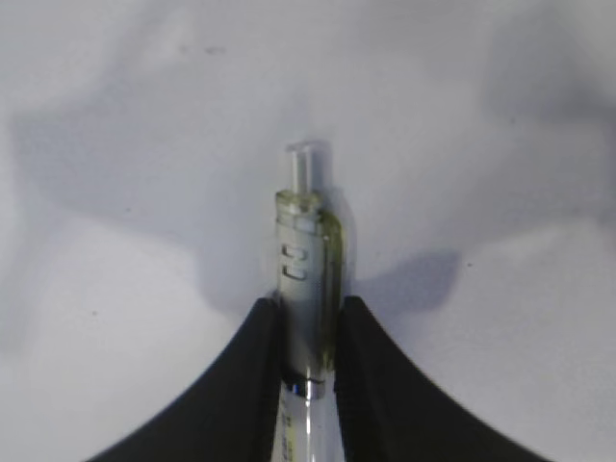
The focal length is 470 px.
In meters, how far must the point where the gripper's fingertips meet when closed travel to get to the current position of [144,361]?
0.05

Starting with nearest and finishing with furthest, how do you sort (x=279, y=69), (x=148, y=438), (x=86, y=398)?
(x=148, y=438) < (x=279, y=69) < (x=86, y=398)

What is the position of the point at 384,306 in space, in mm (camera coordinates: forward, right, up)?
(122, 19, -24)

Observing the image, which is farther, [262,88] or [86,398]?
[86,398]

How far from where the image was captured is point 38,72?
0.350 ft

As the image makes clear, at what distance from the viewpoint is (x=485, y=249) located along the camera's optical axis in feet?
0.39

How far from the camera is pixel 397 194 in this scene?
0.11 metres

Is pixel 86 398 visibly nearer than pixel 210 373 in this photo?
No

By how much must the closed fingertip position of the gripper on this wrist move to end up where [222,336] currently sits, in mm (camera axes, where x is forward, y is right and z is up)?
(4, -22, -7)

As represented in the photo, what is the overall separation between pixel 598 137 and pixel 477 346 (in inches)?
2.33

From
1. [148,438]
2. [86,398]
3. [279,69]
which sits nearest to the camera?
[148,438]

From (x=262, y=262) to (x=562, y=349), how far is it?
0.08 metres

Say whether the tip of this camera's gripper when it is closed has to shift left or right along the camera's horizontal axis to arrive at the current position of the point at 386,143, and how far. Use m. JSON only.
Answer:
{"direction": "right", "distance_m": 0.019}

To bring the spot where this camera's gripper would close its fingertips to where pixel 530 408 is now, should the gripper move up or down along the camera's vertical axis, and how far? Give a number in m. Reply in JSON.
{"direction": "down", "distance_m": 0.028}

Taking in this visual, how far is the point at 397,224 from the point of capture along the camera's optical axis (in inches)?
4.56

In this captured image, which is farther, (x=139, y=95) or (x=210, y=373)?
(x=139, y=95)

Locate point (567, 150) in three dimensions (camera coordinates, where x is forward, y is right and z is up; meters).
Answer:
(0.110, 0.059, 0.014)

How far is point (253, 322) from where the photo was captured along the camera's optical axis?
101 millimetres

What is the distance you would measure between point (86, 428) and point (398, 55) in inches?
5.16

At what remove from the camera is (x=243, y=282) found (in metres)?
0.12

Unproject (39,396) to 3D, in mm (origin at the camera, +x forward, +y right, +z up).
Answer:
(133, -75, -51)

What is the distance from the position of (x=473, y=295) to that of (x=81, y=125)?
0.340 ft

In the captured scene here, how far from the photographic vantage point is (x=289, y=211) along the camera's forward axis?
10.6 cm

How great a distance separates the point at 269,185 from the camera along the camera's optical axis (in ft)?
0.37

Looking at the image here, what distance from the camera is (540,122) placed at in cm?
10.8

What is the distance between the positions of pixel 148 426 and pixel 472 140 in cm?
8.7

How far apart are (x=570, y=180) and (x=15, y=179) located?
5.18 inches
